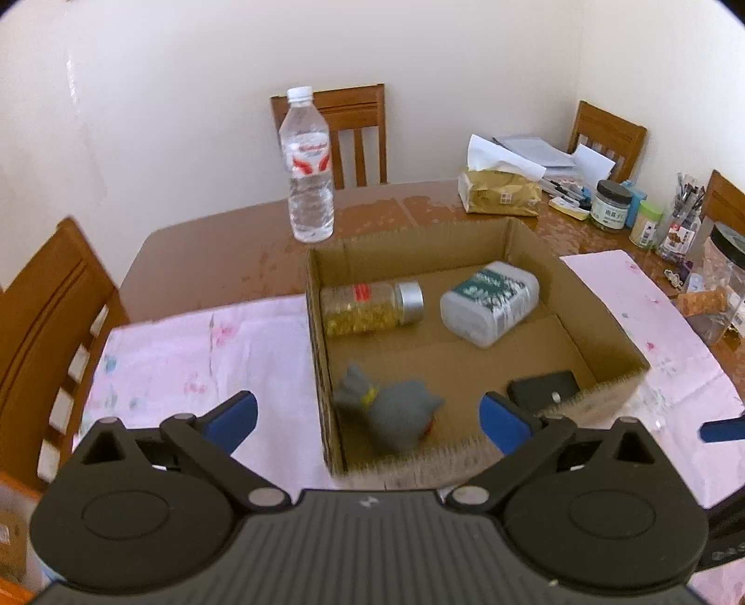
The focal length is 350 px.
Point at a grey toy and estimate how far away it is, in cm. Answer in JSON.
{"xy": [399, 410], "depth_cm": 23.1}
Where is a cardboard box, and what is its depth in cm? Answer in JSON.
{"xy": [572, 332], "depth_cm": 30.9}
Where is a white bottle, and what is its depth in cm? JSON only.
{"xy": [303, 131], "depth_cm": 39.3}
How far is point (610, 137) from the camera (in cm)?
101.7
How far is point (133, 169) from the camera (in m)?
1.009
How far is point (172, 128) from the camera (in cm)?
96.6
